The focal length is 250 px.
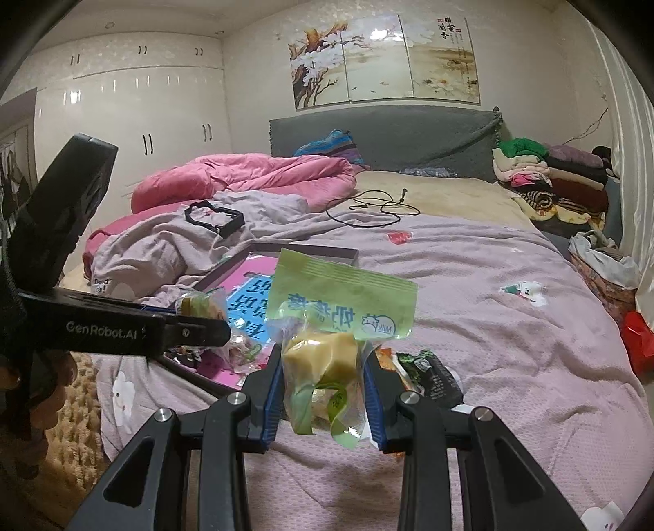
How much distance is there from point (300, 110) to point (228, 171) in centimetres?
182.0

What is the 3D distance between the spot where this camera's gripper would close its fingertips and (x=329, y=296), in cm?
3.1

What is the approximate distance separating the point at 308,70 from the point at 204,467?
289.8 centimetres

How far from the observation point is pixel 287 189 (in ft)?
2.927

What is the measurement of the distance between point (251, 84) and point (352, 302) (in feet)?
10.600

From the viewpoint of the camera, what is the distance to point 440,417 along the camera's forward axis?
6.3 centimetres

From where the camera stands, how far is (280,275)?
13.2 centimetres

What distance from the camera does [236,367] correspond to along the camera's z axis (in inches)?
9.65

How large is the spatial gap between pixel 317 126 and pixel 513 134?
180.3cm

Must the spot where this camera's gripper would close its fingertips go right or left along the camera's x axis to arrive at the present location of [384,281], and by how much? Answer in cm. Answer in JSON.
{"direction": "right", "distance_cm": 3.1}

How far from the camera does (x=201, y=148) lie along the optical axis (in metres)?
2.295

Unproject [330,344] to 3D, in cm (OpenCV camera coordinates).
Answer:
(0.2, 2.3, 9.8)

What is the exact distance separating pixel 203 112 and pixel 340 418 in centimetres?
322.4

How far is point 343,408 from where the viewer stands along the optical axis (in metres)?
0.099

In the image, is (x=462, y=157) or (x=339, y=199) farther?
(x=462, y=157)

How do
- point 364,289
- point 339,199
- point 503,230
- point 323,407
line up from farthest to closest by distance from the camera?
point 339,199, point 503,230, point 364,289, point 323,407

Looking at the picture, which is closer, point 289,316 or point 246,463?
point 289,316

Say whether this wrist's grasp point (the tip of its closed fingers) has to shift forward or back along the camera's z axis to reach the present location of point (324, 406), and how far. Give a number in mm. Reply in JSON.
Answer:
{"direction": "back", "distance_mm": 27}

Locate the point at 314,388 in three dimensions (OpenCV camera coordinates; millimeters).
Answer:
(-4, 40, 93)

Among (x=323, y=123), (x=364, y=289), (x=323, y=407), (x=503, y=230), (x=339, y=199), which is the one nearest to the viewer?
(x=323, y=407)

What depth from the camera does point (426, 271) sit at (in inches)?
15.32

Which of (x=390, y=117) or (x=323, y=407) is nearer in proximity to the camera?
(x=323, y=407)

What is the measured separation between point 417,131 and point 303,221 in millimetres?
1712

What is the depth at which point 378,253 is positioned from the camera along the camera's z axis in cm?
45.6

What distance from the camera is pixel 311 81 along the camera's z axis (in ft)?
6.328

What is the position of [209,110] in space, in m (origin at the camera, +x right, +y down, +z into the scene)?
(-1.361, -2.077, 2.200)

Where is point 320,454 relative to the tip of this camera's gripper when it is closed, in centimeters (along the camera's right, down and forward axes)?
(-0.5, 10.2, 4.3)
